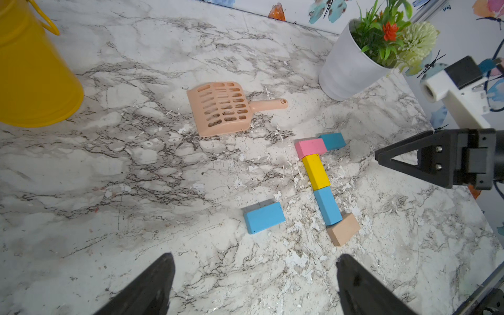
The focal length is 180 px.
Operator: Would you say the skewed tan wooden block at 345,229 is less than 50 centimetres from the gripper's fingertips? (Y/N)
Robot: Y
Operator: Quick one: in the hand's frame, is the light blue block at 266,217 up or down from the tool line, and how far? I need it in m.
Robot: 0.100 metres down
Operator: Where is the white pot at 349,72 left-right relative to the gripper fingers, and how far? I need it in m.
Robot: 0.199 metres to the right
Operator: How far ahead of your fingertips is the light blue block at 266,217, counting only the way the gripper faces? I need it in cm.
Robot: roughly 13.5 centimetres
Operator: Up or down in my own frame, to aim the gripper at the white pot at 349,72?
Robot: up
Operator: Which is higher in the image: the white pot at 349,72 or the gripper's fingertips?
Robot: the white pot at 349,72
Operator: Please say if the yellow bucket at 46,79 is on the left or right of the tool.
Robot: left
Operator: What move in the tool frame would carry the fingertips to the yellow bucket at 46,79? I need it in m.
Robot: 0.223 metres to the left, 0.075 metres up, 0.144 metres forward
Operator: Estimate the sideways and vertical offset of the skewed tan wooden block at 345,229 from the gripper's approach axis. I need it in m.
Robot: 0.154 metres to the right, 0.144 metres down
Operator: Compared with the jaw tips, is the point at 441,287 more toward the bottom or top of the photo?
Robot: bottom
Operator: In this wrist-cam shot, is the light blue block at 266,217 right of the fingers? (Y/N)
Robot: Y
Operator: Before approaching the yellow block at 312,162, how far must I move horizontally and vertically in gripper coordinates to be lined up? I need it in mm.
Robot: 106 millimetres to the right, 61 millimetres down
